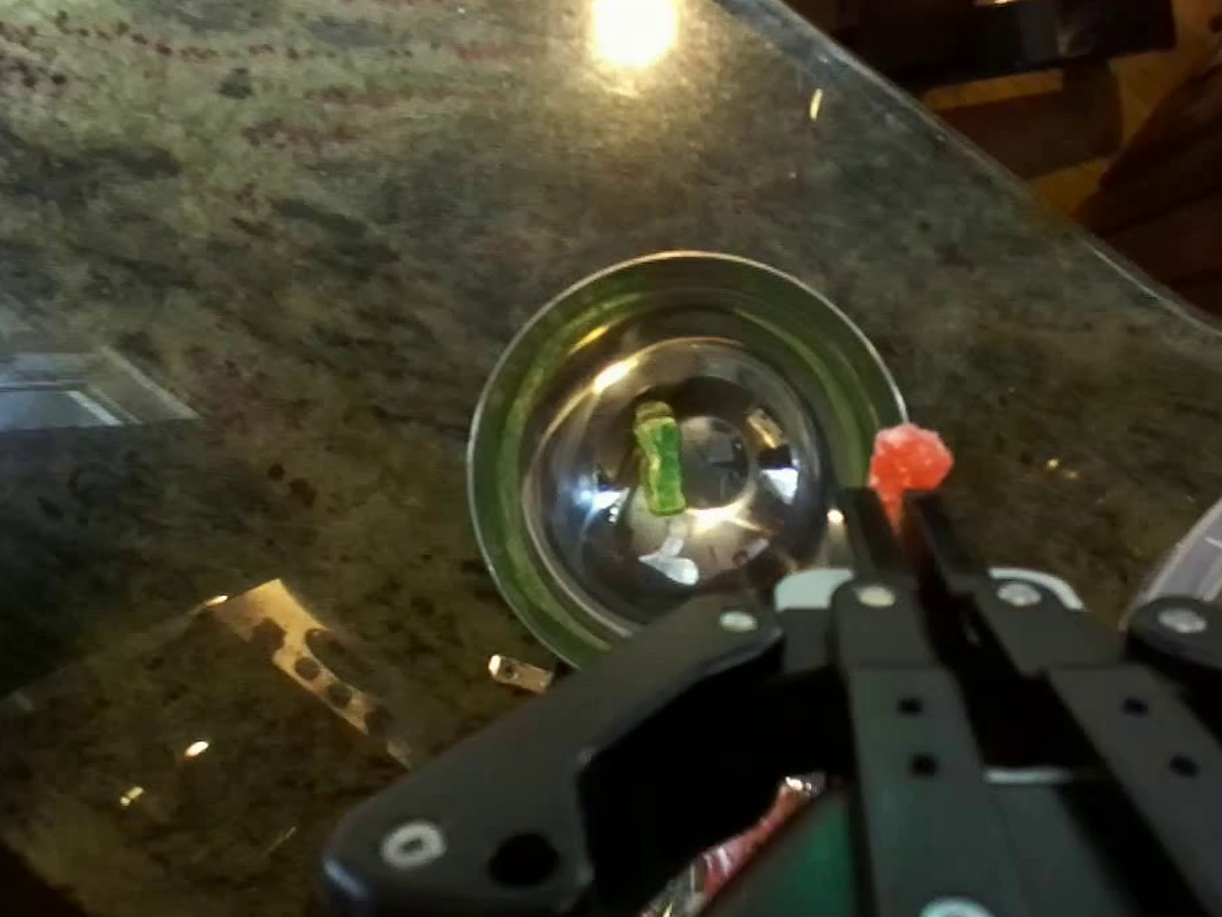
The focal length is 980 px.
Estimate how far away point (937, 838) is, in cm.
7.7
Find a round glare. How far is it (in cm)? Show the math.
Position in the image: (635, 22)
Opposite edges: (592, 20), (677, 20)
Size in the image = 677 - 592 = 85 px
Actual size: about 2.8 cm
Depth = focal length * actual size / size in the image = 980 * 2.8 / 85 = 32.3 cm
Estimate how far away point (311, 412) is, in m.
0.333
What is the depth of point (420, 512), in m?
0.333
